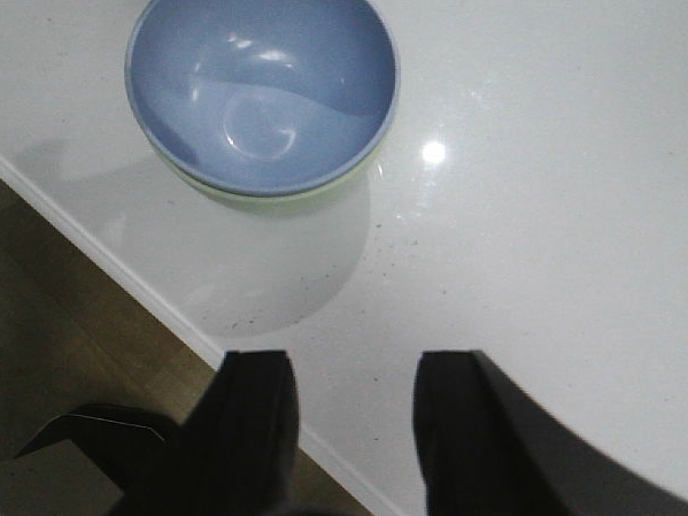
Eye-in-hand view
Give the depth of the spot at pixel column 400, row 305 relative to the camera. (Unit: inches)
Looks like 12.4 in.
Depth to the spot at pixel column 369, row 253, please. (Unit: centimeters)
The camera is 32.6 cm from the spot at pixel column 369, row 253.
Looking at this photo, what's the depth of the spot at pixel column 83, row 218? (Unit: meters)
Maybe 0.329 m.
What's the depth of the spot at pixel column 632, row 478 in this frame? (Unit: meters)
Looks like 0.075 m.
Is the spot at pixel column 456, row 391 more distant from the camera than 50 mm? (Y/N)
Y
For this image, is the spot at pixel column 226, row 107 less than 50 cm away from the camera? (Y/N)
Y
